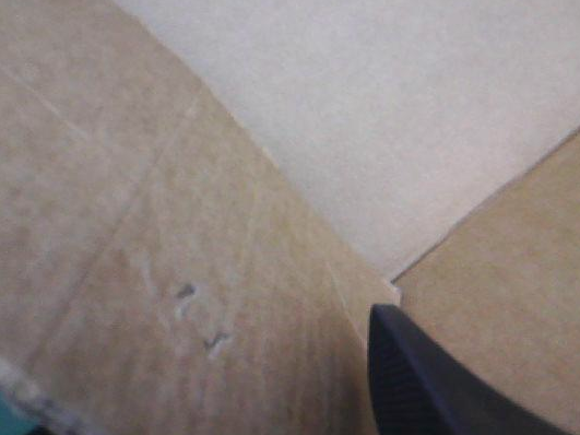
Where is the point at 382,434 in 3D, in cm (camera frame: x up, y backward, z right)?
(-4.3, -11.0, 1.8)

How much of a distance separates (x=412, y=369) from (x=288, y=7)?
11.4 cm

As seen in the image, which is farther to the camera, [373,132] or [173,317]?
[373,132]

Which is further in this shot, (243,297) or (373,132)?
(373,132)

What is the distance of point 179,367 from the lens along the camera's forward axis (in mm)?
80

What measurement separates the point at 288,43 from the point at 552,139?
0.310ft

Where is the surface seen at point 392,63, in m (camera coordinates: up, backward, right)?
(0.048, -0.170, 0.032)

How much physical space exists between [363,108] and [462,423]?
0.382 feet

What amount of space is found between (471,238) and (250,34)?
98 millimetres

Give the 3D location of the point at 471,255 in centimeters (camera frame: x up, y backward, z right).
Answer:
(-1.2, -17.8, 5.9)

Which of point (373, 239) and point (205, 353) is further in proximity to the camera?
point (373, 239)

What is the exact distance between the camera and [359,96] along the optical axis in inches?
6.75

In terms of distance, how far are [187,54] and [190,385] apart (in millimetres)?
110

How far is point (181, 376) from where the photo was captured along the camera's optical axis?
8.0 centimetres

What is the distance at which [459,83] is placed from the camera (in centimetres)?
17.5

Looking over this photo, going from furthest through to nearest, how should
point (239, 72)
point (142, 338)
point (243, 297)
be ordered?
point (239, 72), point (243, 297), point (142, 338)

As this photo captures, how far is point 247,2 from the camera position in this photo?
0.518 ft

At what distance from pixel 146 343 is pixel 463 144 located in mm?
137

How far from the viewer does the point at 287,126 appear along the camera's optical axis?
0.17 meters

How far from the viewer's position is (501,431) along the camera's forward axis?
0.237 ft

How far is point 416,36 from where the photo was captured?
16.8 cm

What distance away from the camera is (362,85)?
17.0 cm

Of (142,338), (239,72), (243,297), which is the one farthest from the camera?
(239,72)
